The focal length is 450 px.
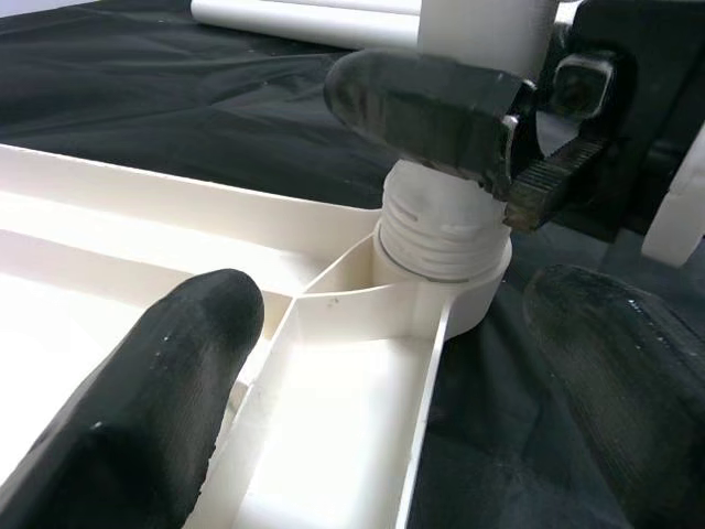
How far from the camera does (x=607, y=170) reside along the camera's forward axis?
105 millimetres

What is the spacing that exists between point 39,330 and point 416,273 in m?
0.15

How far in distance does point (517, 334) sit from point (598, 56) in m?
0.12

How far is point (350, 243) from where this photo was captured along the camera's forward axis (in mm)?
200

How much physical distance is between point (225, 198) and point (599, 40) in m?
0.16

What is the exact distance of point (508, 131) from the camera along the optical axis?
96mm

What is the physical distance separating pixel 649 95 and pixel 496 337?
0.370 feet

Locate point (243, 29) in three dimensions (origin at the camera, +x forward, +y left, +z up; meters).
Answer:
(0.433, 0.110, 0.229)

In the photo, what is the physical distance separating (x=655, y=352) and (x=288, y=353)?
117 millimetres

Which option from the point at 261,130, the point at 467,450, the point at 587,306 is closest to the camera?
the point at 587,306

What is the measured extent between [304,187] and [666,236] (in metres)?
0.19

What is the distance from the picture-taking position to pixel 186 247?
0.703 ft

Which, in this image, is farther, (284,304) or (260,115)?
(260,115)

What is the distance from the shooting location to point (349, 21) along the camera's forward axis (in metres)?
0.39

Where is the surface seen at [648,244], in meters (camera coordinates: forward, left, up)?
(0.105, -0.069, 0.004)

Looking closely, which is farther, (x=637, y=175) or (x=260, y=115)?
(x=260, y=115)

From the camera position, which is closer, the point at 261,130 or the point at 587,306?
the point at 587,306

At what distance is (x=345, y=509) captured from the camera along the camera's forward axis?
5.15 inches

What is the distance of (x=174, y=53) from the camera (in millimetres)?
397

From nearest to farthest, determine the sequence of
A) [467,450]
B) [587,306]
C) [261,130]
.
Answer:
[587,306]
[467,450]
[261,130]

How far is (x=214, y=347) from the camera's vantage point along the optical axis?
74 mm

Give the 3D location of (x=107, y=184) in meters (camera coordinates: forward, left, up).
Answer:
(0.221, 0.124, 0.039)

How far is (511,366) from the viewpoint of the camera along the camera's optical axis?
0.576 feet
